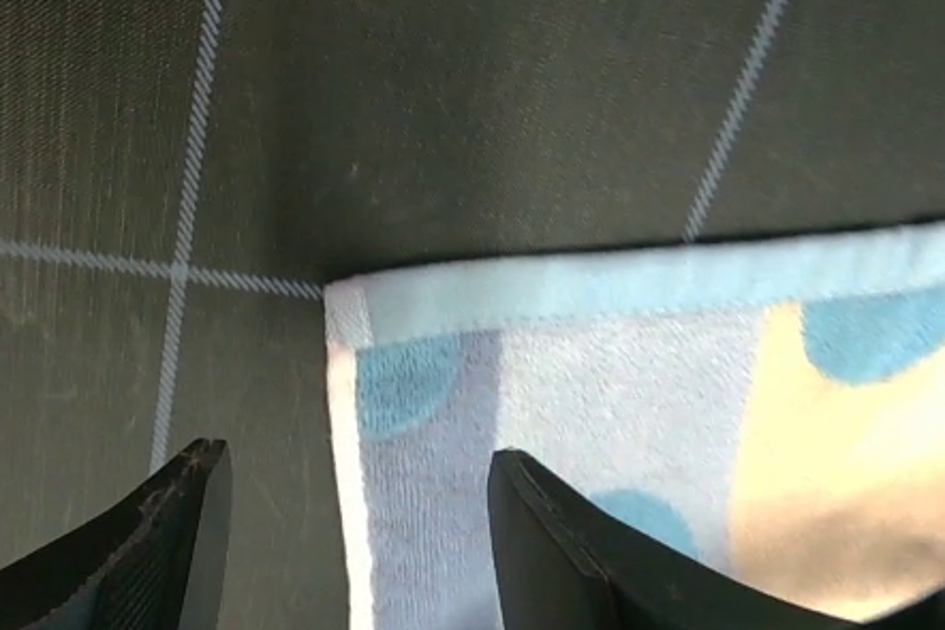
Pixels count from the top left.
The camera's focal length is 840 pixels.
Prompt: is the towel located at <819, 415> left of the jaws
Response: No

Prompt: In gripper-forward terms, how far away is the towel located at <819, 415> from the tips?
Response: 3.9 cm

